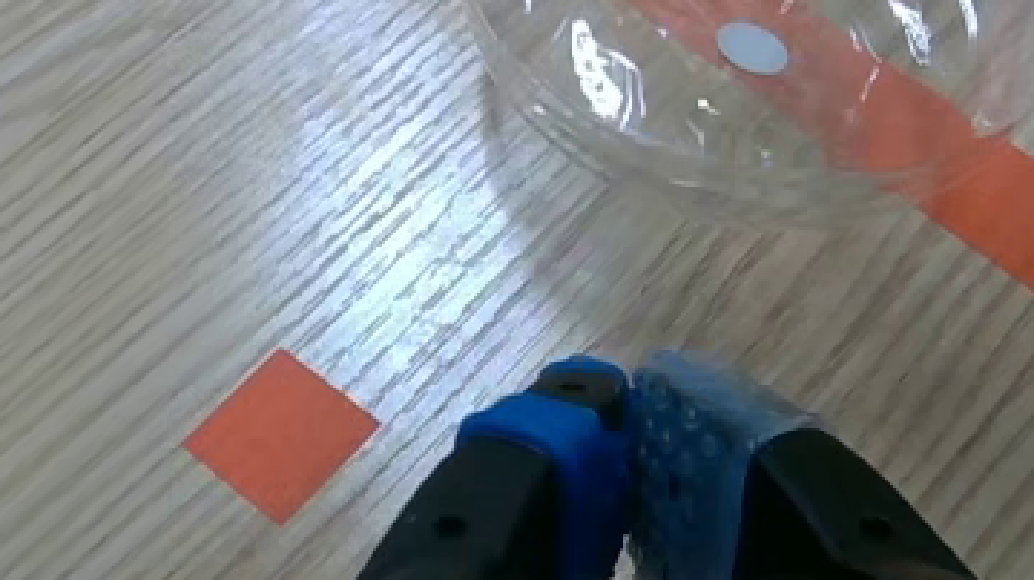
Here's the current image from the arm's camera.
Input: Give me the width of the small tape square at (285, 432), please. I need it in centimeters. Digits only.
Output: 1.9
